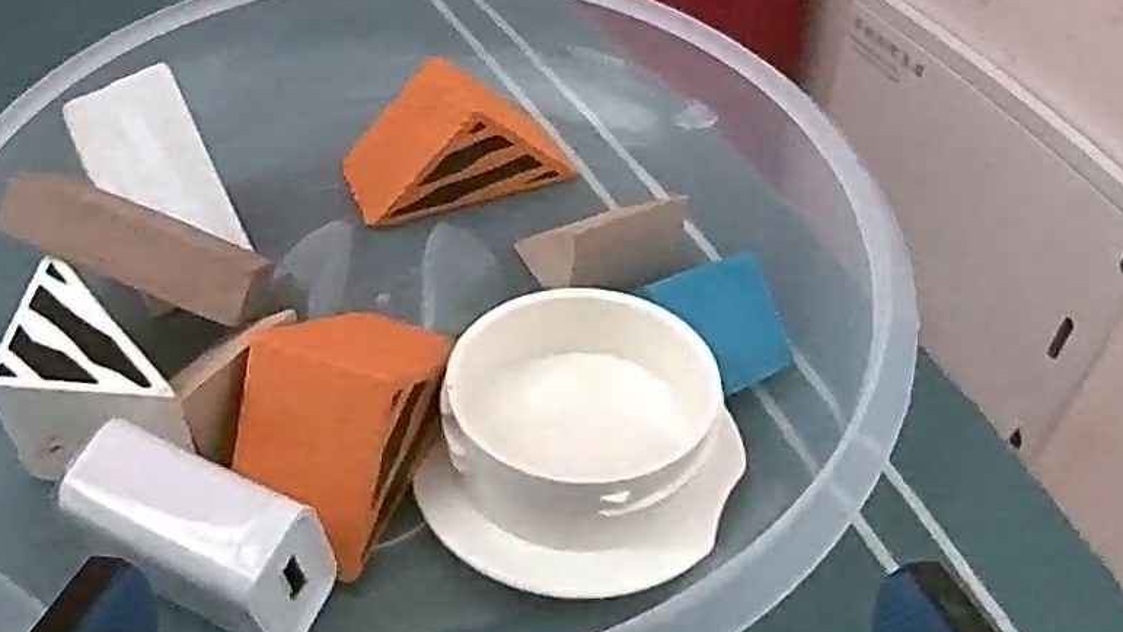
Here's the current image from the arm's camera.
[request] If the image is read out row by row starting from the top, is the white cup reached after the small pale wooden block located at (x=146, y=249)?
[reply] yes
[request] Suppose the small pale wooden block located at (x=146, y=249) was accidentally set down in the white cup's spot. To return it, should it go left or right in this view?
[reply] left
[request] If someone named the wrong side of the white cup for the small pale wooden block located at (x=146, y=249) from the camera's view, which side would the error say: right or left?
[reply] right
